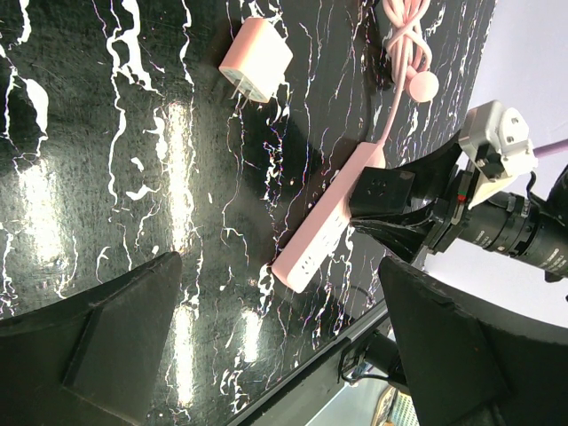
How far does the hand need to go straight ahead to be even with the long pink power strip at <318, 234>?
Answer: 15.2 cm
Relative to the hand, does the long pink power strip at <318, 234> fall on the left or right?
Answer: right
